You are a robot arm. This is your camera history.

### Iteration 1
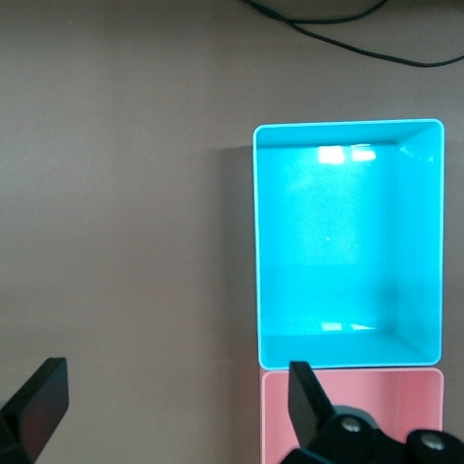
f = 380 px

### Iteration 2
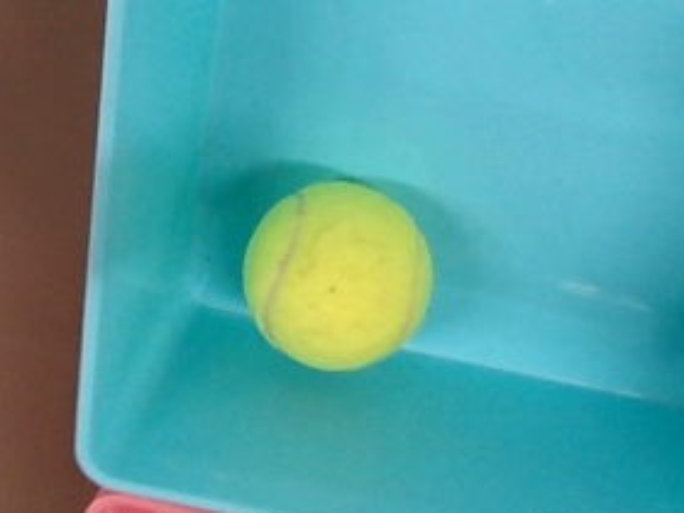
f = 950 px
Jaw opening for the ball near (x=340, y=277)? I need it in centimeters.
6.4 cm

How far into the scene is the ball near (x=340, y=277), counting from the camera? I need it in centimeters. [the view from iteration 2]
30.8 cm

